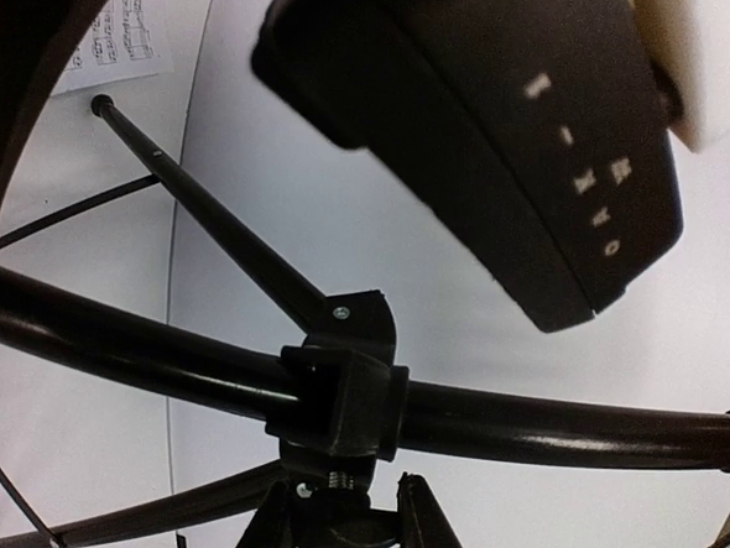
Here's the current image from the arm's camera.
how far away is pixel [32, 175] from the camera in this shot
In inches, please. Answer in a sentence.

Pixel [32, 175] lies at roughly 9.3 inches from the camera.

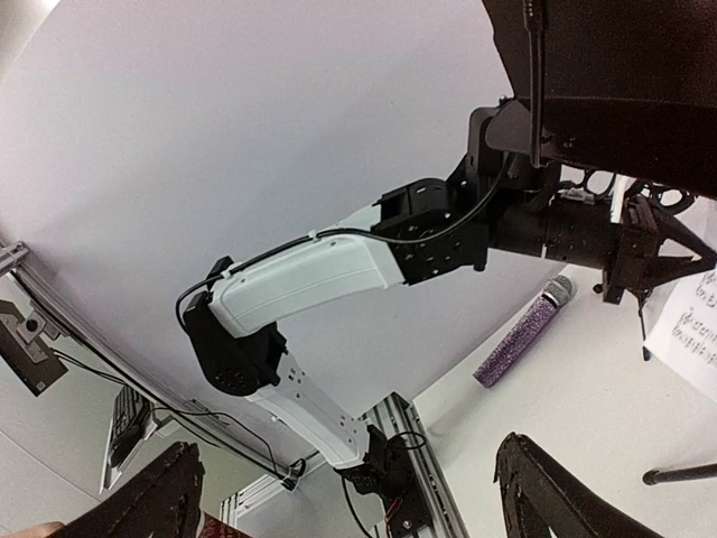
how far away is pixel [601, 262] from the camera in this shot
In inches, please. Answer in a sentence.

Pixel [601, 262] lies at roughly 10.2 inches from the camera.

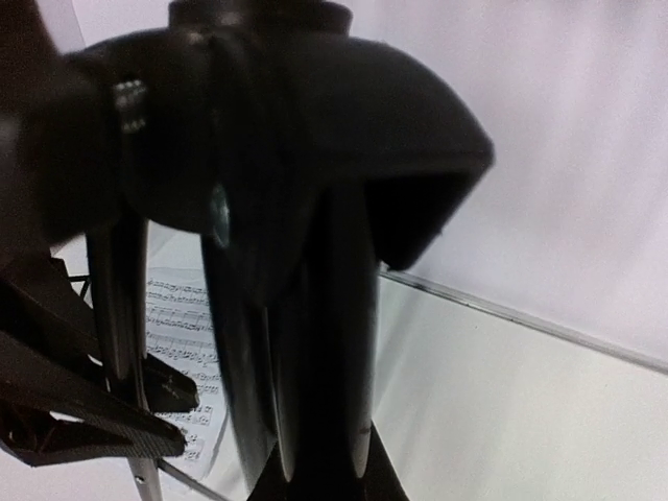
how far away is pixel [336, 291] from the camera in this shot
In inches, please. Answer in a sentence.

Pixel [336, 291] lies at roughly 2.0 inches from the camera.

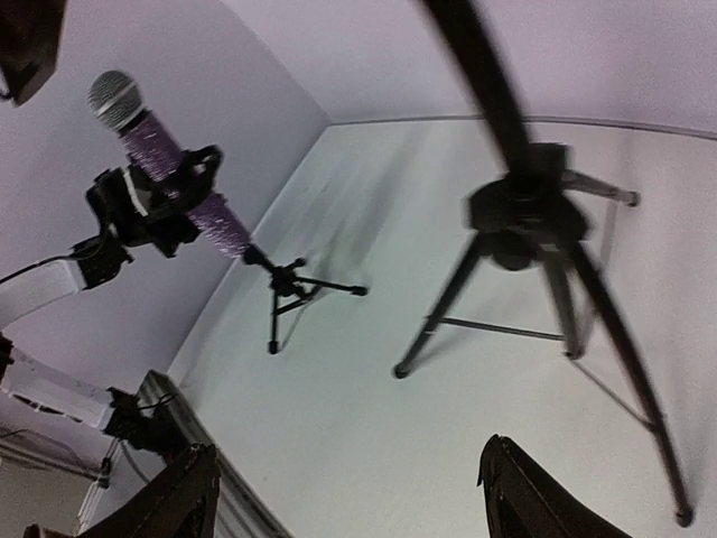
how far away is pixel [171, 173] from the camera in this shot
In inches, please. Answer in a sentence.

Pixel [171, 173] lies at roughly 13.2 inches from the camera.

